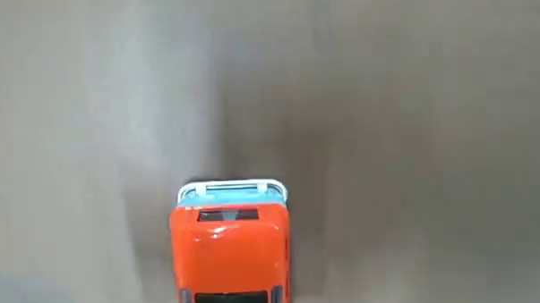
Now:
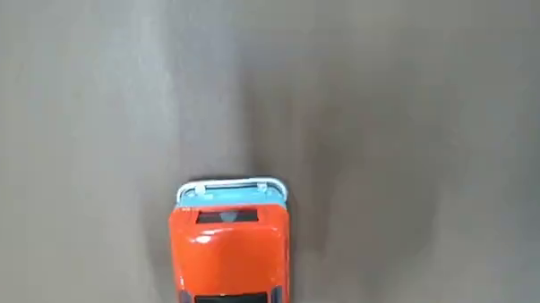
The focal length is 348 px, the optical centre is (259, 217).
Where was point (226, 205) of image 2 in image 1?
moved
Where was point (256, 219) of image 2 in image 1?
moved
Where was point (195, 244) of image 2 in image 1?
moved
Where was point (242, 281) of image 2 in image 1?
moved
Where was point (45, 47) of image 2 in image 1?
out of view
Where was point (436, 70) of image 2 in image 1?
out of view
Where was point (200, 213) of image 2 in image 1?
moved
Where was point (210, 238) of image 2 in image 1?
moved
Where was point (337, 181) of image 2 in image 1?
out of view
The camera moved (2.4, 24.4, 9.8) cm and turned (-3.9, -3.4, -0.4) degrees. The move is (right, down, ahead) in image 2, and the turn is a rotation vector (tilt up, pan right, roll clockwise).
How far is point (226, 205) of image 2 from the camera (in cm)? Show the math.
Match in image 1: it moved, so can't triangulate
Depth ≈ 13.6 cm
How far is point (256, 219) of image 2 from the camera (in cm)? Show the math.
Match in image 1: it moved, so can't triangulate
Depth ≈ 12.6 cm
